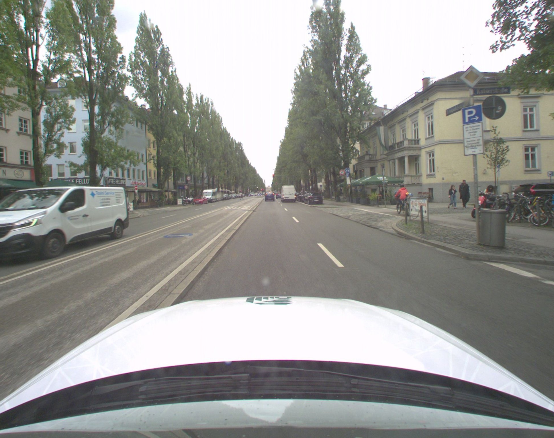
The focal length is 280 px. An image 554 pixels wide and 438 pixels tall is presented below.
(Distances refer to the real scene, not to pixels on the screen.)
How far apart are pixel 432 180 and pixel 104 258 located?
2934cm

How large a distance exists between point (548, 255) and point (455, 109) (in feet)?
12.9

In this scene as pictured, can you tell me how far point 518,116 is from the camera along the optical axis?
2603 centimetres

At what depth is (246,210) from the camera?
2319 centimetres

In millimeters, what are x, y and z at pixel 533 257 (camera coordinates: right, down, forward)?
(5149, 740, 5963)

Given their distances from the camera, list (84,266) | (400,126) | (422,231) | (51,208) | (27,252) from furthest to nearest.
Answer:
(400,126) > (422,231) > (51,208) > (27,252) > (84,266)

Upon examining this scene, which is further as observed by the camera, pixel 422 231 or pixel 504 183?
pixel 504 183

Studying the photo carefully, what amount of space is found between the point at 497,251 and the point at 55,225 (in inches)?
428

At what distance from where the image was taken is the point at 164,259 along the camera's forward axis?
6.11 metres

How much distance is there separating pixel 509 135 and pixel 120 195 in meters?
32.4

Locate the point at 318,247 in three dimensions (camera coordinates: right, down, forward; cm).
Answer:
(109, 75, 766)

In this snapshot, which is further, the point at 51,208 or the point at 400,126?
the point at 400,126

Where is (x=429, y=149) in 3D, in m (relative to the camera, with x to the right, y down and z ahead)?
(15.16, -6.94, 27.97)

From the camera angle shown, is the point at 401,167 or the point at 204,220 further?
the point at 401,167

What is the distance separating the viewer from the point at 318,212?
2034 cm

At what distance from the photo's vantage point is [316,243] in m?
8.32

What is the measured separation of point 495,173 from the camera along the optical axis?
2638 cm

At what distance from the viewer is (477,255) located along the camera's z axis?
6.37 metres

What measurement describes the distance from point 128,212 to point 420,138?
28990 mm

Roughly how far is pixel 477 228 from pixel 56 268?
9645mm

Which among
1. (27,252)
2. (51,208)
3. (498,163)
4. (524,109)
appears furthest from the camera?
(524,109)

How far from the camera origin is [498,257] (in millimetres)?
6206

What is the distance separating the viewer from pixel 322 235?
31.7 ft
